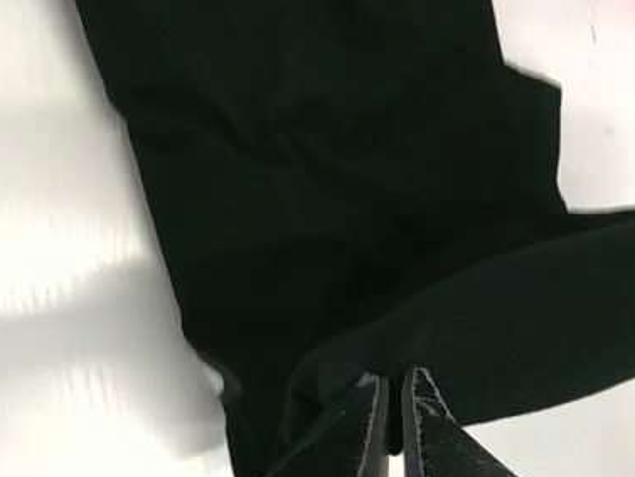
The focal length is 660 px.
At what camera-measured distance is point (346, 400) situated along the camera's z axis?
0.119m

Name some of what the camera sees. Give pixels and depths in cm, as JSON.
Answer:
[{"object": "shirt", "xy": [315, 110], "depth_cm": 31.9}]

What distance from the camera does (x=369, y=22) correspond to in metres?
0.339

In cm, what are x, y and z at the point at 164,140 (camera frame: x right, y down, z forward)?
(-6.1, -3.9, 28.2)

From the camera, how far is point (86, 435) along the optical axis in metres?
0.261

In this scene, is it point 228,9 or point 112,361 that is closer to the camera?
point 112,361

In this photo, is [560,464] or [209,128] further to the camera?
[560,464]

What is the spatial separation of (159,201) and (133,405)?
0.083 m

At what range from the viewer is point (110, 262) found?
27.2cm

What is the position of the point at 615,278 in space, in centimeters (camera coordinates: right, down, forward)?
(10.0, 1.3, 21.2)

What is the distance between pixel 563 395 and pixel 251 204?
158mm

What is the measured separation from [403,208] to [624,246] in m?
0.134

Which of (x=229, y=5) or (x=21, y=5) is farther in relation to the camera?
(x=229, y=5)

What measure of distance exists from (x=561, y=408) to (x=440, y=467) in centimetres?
36.0

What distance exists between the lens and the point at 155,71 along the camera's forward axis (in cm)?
28.2

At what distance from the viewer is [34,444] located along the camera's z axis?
0.252 m

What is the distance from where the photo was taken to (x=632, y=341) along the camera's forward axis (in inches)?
8.34

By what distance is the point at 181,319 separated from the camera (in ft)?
0.930
